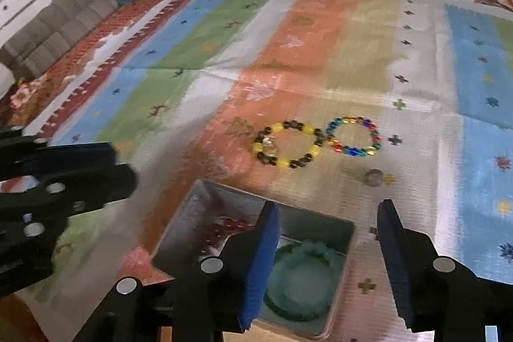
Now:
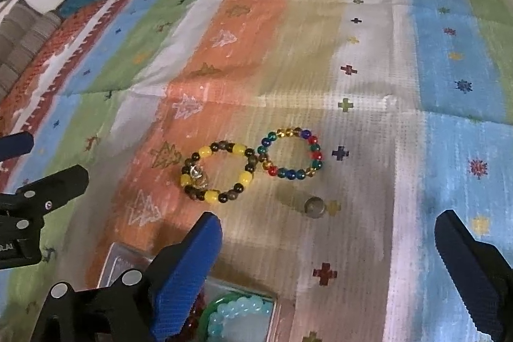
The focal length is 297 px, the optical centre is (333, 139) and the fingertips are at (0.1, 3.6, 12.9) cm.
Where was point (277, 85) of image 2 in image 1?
[341, 83]
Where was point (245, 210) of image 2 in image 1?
[313, 176]
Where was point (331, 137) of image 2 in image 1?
[387, 127]
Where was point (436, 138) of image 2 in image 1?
[470, 137]
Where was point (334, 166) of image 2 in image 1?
[389, 149]
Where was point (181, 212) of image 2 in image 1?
[252, 173]
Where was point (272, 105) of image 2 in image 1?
[337, 98]
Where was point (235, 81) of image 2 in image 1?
[304, 76]
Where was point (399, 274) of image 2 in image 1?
[441, 235]
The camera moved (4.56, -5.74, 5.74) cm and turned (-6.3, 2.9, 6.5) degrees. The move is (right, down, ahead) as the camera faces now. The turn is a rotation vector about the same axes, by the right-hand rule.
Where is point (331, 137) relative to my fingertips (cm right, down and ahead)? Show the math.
Match in image 1: (387, 127)
Lens distortion: small
Without the rotation = (387, 127) rotated by (6.3, -2.9, -6.5) degrees = (369, 89)
Disparity in y = 89 - 137 = -48 px
Pixels from centre = 89 - 139 = -50 px
Depth = (focal length × move down - pixels from centre × move ahead) / disparity = (297 × (-5.74) - (-50) × 5.74) / (-48) = (-1704.78 - (-287)) / (-48) = -1417.78 / (-48) = 29.5 cm
Right of the camera = (x - centre x) × depth / focal length = (331 - 333) × 29.5 / 297 = -0.2 cm
Down from the camera = (y - centre y) × depth / focal length = (137 - 139) × 29.5 / 297 = -0.2 cm
Offset = (right, down, depth) - fingertips = (-0.2, -0.2, 29.5) - (0.1, 3.6, 12.9) = (-0.3, -3.8, 16.6) cm
Would the fingertips close on that exact spot? no
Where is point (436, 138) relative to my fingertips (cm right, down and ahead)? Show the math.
Match in image 1: (470, 137)
Lens distortion: significant, but it mostly cancels in the depth
Without the rotation = (470, 137) rotated by (6.3, -2.9, -6.5) degrees = (450, 90)
Disparity in y = 90 - 138 = -48 px
Pixels from centre = 90 - 139 = -49 px
Depth = (focal length × move down - pixels from centre × move ahead) / disparity = (297 × (-5.74) - (-49) × 5.74) / (-48) = (-1704.78 - (-281.26)) / (-48) = -1423.52 / (-48) = 29.7 cm
Right of the camera ≈ 10.8 cm
Down from the camera ≈ -0.1 cm
Offset = (right, down, depth) - fingertips = (10.8, -0.1, 29.7) - (0.1, 3.6, 12.9) = (10.7, -3.7, 16.8) cm
Would the fingertips close on that exact spot? no
